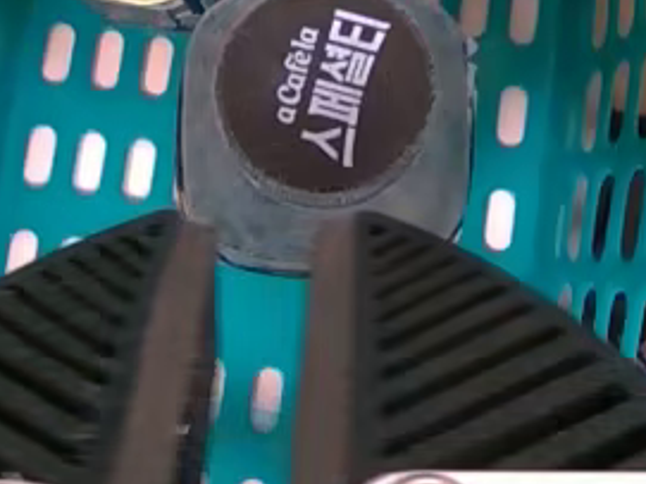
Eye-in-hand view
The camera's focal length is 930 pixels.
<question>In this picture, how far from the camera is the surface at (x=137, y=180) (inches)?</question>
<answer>12.8 in</answer>
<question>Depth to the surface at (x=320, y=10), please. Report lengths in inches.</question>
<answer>6.6 in</answer>
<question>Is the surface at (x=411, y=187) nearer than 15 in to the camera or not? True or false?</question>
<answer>true</answer>
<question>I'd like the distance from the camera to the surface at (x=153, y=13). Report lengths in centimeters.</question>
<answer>29.1 cm</answer>
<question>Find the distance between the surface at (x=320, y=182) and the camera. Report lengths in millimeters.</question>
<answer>164 mm</answer>
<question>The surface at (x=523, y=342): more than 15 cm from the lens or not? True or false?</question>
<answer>false</answer>
